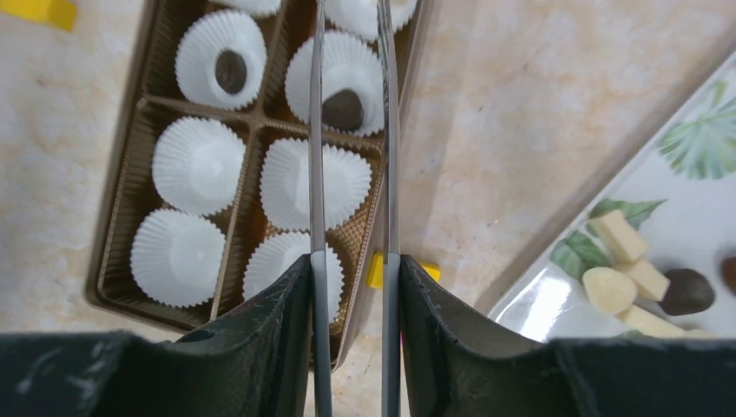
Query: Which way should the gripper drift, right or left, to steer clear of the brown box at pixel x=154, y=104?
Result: right
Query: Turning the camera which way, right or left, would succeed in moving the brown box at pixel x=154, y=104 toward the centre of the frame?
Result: left
